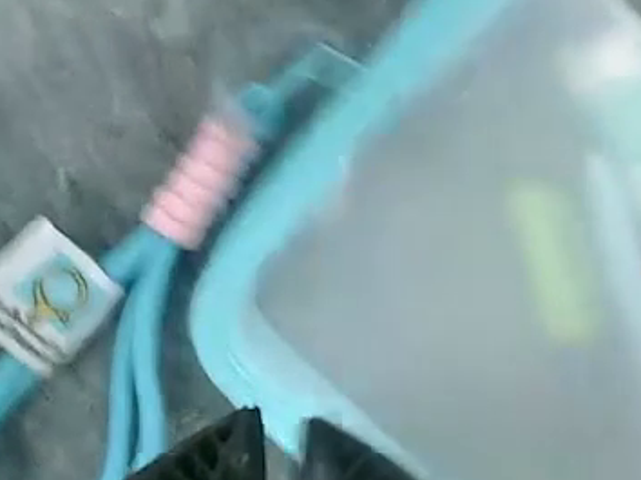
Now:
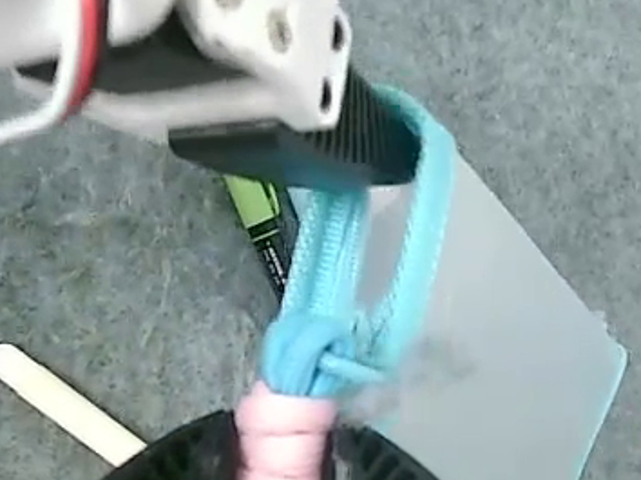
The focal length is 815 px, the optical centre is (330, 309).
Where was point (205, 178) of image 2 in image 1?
hidden
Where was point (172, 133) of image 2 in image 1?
moved
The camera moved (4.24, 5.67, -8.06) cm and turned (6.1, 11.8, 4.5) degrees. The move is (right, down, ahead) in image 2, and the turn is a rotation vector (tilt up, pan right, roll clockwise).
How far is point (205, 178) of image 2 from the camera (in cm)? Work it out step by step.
In image 1: hidden, so can't triangulate
Depth by eye: about 30.0 cm
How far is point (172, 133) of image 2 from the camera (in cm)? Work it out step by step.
In image 1: it moved, so can't triangulate
Depth by eye: about 13.0 cm
